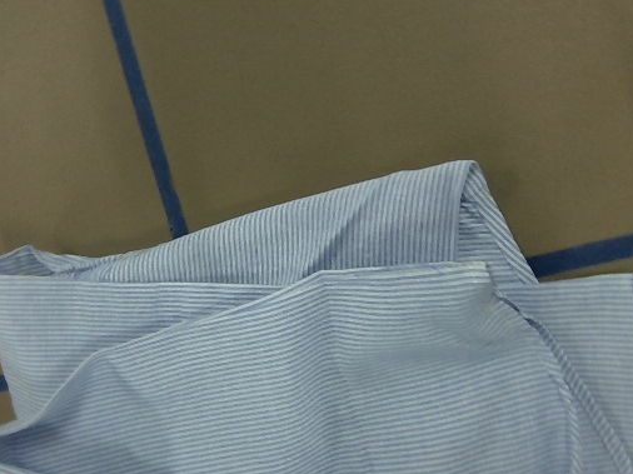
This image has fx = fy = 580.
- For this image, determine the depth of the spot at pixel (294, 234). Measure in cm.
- approx. 27.1 centimeters
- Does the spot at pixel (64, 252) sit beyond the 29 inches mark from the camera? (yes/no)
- no
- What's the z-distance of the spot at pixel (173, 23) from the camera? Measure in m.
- approx. 0.288 meters
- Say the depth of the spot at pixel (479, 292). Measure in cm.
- approx. 23.4 centimeters
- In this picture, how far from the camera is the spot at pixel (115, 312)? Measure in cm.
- approx. 29.0 centimeters
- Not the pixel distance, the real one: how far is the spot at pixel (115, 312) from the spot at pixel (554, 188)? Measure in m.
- approx. 0.214 meters
